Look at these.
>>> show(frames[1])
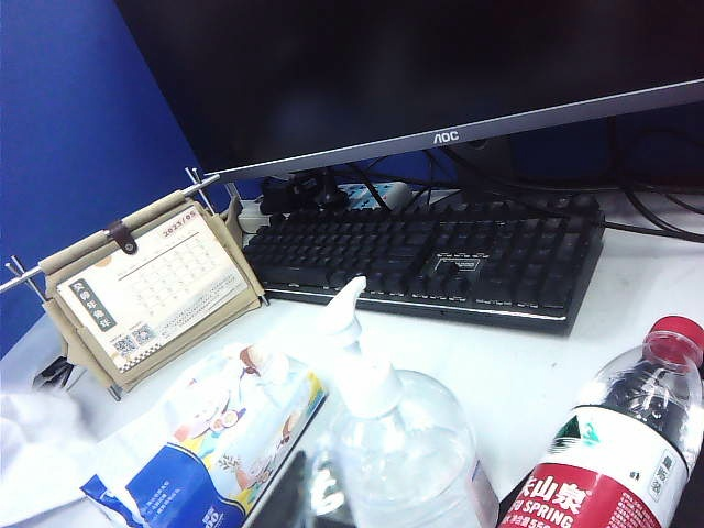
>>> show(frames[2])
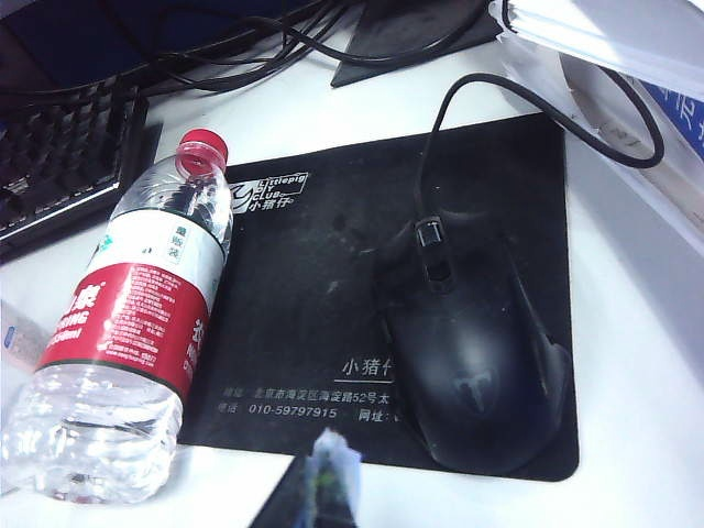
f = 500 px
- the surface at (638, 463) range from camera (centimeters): 16.4
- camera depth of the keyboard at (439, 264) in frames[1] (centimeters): 47.9
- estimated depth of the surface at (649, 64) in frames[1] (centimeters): 36.1
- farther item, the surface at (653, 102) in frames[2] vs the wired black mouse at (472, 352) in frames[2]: surface at (653, 102) in frames[2]
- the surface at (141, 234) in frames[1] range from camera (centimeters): 54.1
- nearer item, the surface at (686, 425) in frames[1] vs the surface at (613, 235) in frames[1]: surface at (686, 425) in frames[1]
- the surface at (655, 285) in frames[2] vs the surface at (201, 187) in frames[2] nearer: surface at (655, 285) in frames[2]
